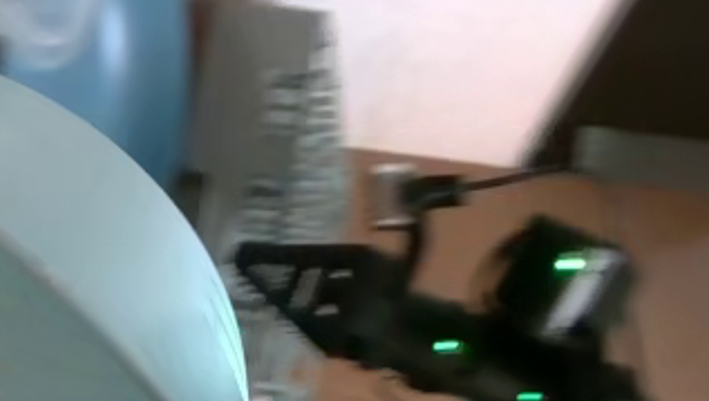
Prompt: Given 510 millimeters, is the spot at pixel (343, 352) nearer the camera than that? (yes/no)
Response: yes

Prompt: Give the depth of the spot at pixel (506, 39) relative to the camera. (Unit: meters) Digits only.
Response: 0.847

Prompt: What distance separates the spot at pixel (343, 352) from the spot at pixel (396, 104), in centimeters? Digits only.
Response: 70.1

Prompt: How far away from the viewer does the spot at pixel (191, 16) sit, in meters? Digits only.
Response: 0.600

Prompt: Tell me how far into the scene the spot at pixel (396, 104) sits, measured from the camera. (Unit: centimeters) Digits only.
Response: 106.8

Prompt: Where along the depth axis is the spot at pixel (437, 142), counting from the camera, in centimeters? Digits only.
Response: 119.9

